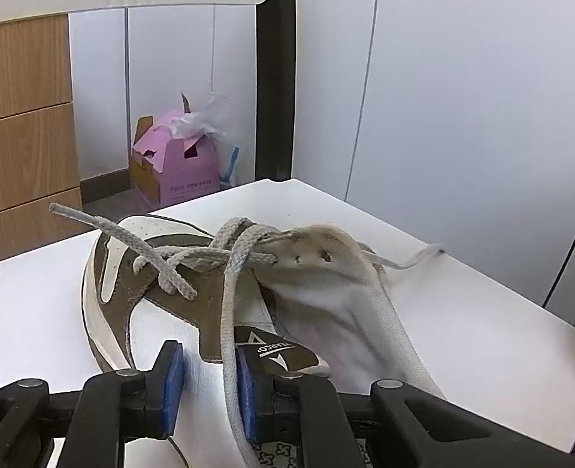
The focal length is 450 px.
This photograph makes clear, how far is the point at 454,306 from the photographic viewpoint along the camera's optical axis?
32.4cm

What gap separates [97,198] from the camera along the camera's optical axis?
1179 millimetres

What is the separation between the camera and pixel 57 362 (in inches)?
9.07

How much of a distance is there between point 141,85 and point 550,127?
0.93 meters

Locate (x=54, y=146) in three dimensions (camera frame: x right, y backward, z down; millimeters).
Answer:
(-345, -603, -136)

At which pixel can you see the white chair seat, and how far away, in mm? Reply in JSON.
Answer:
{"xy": [485, 326], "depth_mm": 308}

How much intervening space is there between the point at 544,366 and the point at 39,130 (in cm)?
66.8

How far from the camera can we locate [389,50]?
57.9 centimetres

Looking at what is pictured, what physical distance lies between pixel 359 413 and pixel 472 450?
0.101 ft

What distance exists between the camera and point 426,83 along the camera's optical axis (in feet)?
1.83

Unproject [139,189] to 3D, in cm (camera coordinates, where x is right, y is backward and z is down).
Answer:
(-31.4, -92.4, -9.7)

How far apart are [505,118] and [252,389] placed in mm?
513

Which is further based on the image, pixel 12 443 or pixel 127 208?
pixel 127 208

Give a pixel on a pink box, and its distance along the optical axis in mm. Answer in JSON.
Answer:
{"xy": [183, 163], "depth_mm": 835}

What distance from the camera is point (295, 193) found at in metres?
0.46

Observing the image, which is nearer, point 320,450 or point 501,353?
point 320,450

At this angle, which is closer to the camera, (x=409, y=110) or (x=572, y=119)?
(x=572, y=119)

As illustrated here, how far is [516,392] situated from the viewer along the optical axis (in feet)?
0.83

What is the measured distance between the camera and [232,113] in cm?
85.0
